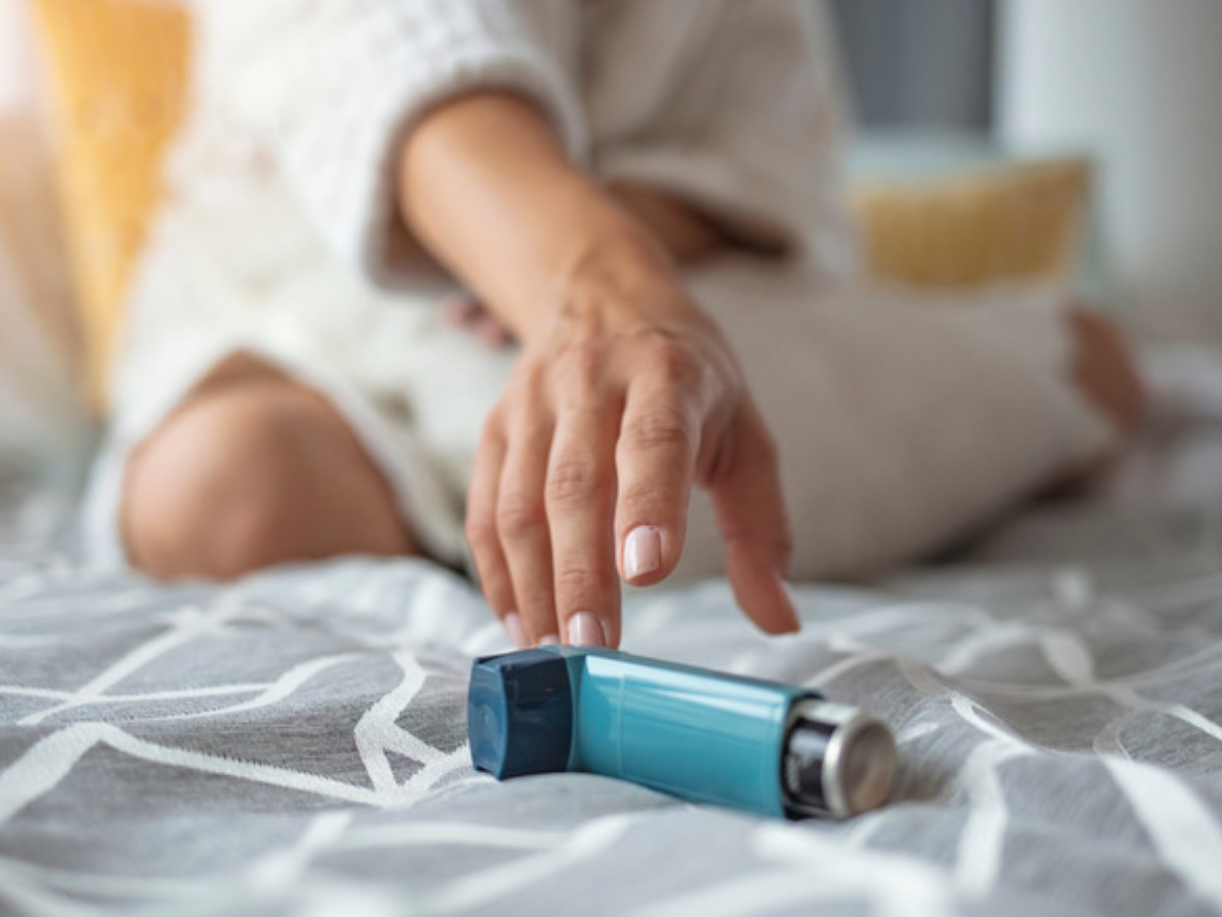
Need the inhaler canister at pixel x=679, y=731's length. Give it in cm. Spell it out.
Eight centimetres
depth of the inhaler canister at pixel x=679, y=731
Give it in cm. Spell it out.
Thirty-three centimetres
